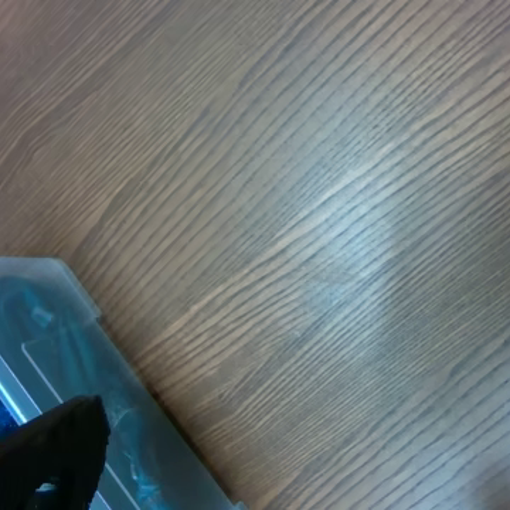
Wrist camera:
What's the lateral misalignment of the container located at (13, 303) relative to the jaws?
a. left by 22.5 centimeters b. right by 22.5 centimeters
a. left by 22.5 centimeters
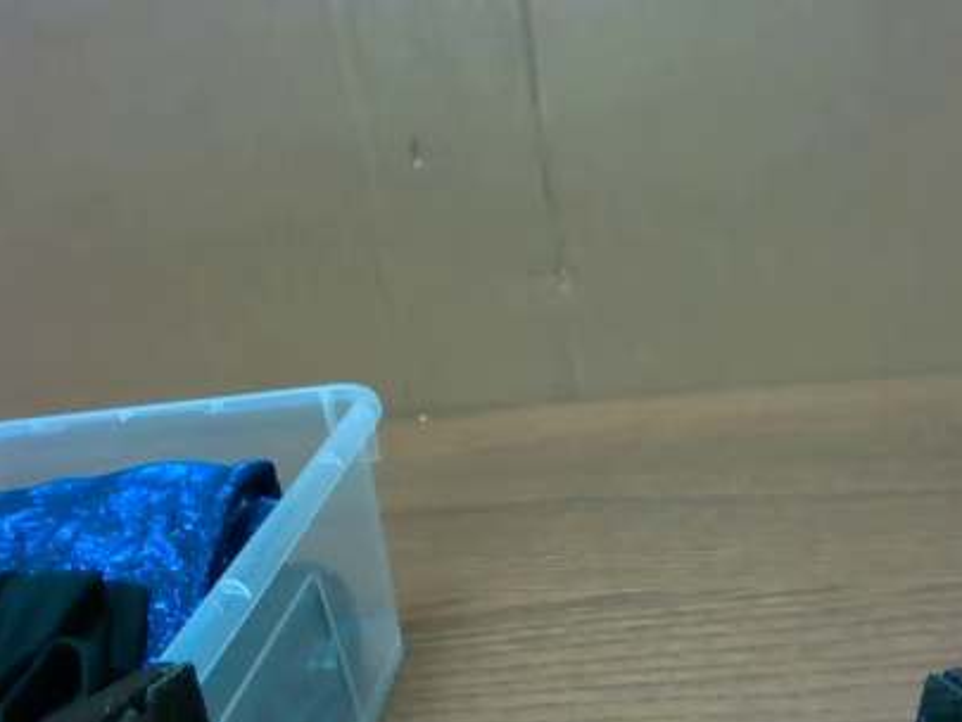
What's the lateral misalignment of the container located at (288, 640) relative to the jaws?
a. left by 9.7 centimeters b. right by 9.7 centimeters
a. left by 9.7 centimeters
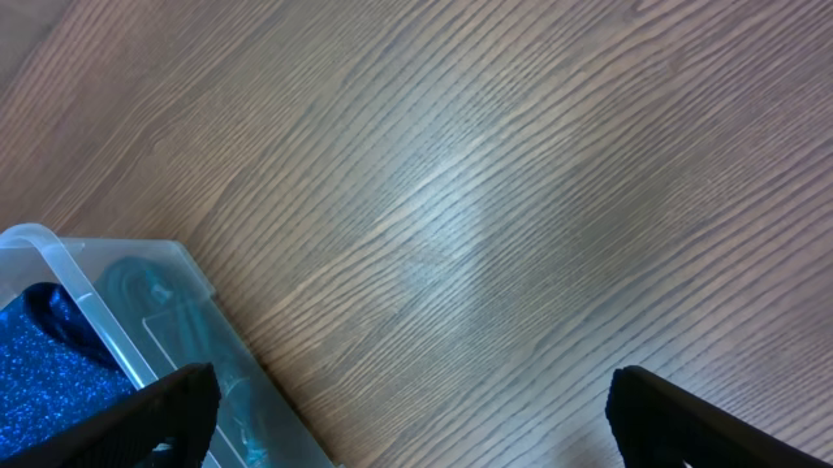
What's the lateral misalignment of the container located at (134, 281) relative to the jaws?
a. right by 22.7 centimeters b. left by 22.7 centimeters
b. left by 22.7 centimeters
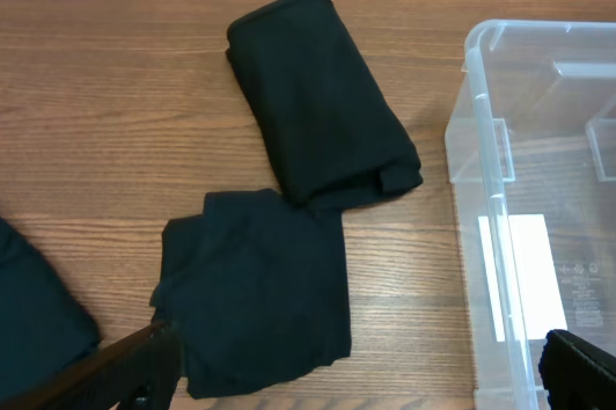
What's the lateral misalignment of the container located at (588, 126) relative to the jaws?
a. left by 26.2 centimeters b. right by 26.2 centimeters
b. right by 26.2 centimeters
